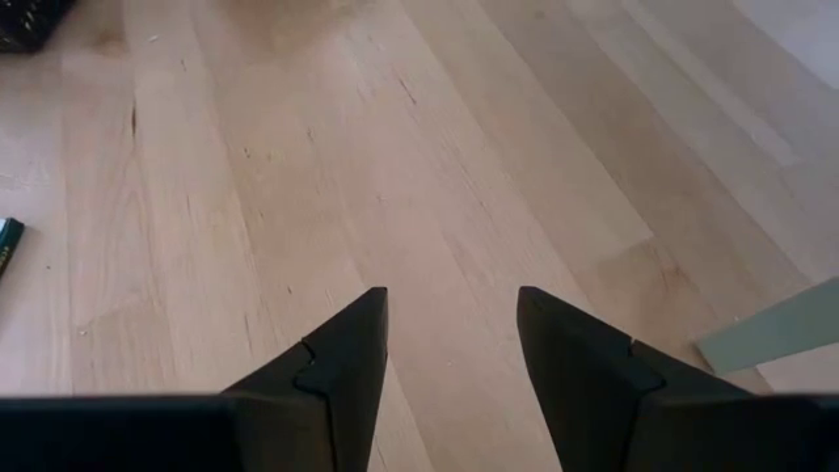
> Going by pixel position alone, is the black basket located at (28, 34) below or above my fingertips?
The black basket located at (28, 34) appears above the fingertips in the photo.
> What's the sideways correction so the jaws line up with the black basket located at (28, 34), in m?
Looks like 0.280 meters to the left.
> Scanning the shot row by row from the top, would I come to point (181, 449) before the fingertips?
No.
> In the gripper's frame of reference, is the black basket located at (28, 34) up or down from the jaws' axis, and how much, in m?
It's 0.082 meters up in the gripper's frame.
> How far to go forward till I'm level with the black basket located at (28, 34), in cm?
22.5 centimeters in the pointing direction.
